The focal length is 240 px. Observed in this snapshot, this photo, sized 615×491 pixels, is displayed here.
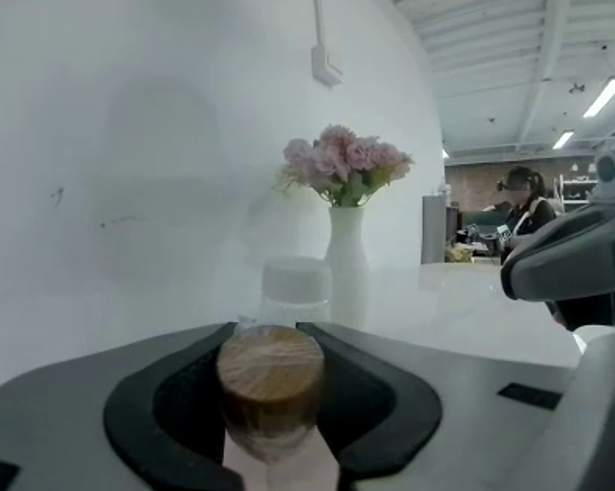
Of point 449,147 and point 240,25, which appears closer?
point 240,25

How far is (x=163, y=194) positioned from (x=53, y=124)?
17.4 cm

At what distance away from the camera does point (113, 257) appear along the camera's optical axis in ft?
0.806

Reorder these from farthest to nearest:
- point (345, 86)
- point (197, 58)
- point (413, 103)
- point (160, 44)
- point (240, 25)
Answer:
1. point (413, 103)
2. point (345, 86)
3. point (240, 25)
4. point (197, 58)
5. point (160, 44)

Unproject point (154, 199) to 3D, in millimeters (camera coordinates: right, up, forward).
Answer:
(-210, 59, 278)

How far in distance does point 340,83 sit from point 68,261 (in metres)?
0.706

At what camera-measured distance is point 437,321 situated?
0.434 meters

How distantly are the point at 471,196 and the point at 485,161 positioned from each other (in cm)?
105.9

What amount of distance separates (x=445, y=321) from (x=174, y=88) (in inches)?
24.41

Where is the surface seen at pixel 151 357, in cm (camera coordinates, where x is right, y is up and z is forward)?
(-4.9, -3.9, 6.6)

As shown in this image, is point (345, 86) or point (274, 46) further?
point (345, 86)

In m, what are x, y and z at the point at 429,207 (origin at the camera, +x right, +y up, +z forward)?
(0.747, 0.213, 1.378)

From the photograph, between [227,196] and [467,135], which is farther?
[467,135]

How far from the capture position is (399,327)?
415 mm

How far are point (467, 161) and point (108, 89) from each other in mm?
7257

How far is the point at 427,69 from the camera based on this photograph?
5.969ft

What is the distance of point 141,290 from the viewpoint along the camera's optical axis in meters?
0.279

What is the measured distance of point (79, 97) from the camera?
0.173 meters

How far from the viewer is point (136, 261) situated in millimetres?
271

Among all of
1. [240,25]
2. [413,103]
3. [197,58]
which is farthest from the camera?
[413,103]

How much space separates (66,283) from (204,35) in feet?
1.460

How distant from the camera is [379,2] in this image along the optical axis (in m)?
0.926

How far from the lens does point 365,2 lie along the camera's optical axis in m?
0.778
